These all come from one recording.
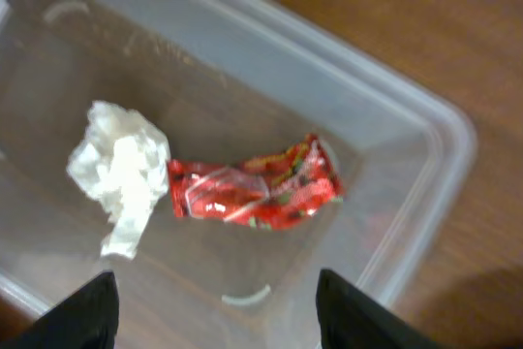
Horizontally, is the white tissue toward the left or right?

left

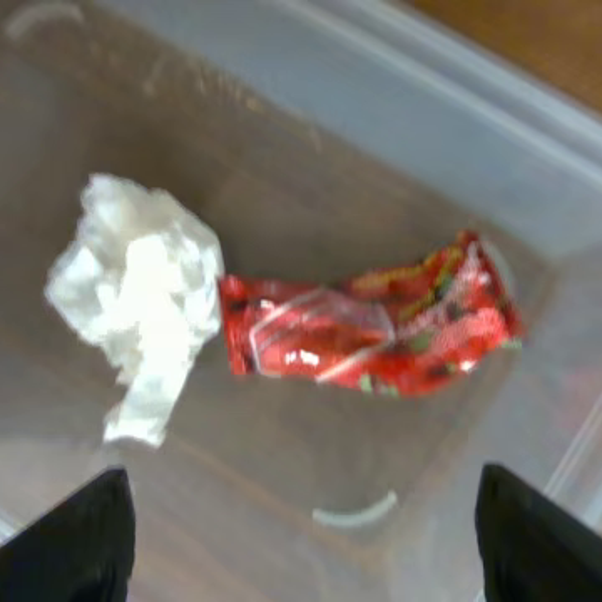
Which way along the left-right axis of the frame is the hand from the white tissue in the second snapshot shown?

right

